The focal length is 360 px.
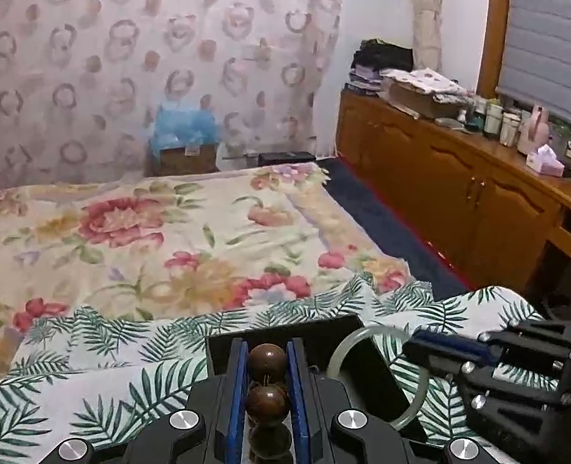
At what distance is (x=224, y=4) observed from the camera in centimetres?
166.2

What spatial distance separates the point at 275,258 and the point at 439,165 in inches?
40.93

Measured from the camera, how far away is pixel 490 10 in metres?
1.45

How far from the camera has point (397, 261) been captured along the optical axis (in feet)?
3.17

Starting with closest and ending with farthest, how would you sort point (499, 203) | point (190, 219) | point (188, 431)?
1. point (188, 431)
2. point (190, 219)
3. point (499, 203)

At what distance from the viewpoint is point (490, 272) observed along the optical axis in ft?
4.44

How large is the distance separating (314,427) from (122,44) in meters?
1.99

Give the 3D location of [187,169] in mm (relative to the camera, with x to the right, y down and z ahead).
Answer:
(-493, -318, 1776)

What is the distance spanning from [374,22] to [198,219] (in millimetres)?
1779

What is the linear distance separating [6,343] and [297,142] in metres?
1.92

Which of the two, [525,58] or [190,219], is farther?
[525,58]

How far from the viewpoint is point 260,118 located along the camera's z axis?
205.4 centimetres

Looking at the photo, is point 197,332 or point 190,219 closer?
point 197,332

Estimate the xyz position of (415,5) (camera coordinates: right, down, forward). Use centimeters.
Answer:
(78.3, -136.5, 176.6)

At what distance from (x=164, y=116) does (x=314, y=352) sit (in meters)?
1.85

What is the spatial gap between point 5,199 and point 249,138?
1401mm

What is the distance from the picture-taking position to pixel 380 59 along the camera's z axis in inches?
74.65

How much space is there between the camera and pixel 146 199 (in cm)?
114.1

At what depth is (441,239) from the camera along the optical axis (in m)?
1.60

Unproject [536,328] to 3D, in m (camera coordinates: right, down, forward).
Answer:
(0.165, 0.059, 0.189)

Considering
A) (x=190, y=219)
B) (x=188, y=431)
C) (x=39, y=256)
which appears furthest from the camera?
(x=190, y=219)

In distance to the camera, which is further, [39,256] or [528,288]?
[528,288]

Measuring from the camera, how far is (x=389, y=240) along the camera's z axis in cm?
107.0
